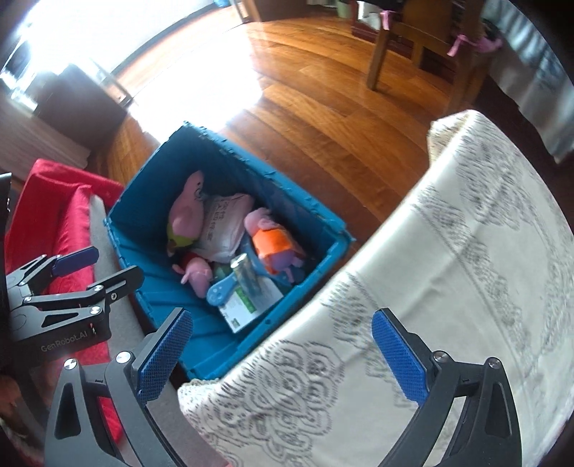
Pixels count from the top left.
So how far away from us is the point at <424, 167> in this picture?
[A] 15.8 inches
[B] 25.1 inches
B
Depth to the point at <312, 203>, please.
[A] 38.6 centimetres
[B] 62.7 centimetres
A
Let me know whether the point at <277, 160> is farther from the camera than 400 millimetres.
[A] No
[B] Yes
B
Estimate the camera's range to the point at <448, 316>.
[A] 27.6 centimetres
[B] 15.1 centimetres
B
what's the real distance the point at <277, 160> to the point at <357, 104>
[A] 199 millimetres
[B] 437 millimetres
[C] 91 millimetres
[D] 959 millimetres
B
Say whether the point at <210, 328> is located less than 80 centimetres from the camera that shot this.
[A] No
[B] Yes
B
